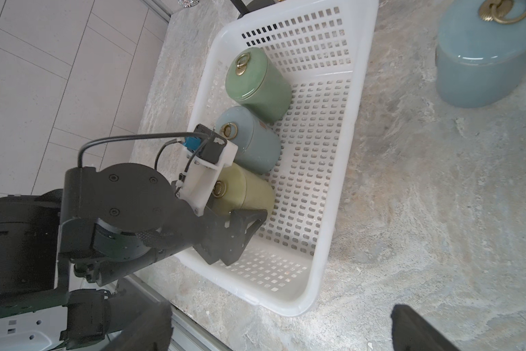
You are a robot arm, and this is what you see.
**Question:** Could you estimate how far the green canister at <259, 88> is from the fingertips of the gripper? Tell me briefly.
**Answer:** About 300 mm straight-line.

**Question:** For a straight-on approach to the white basket at <313, 32>, what lateral and vertical repositioning does the gripper need first? Answer in a sentence.
**Answer:** Correction is 43 mm to the right and 117 mm up.

**Question:** how far to the blue canister at <497, 21> from the fingertips
Tell me briefly.
**Answer:** 269 mm in a straight line.

**Question:** remaining TCP advance to the white basket at <313, 32>? Tell me briefly.
**Answer:** Estimated 314 mm.

